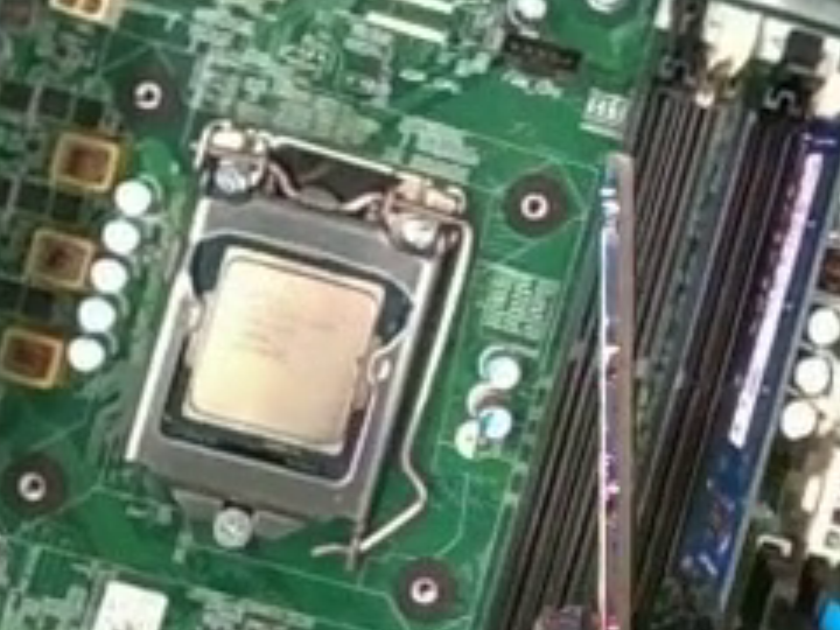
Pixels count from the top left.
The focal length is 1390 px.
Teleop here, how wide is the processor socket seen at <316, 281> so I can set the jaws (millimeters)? 49 mm wide.
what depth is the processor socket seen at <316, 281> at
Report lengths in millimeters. I'd estimate 255 mm.
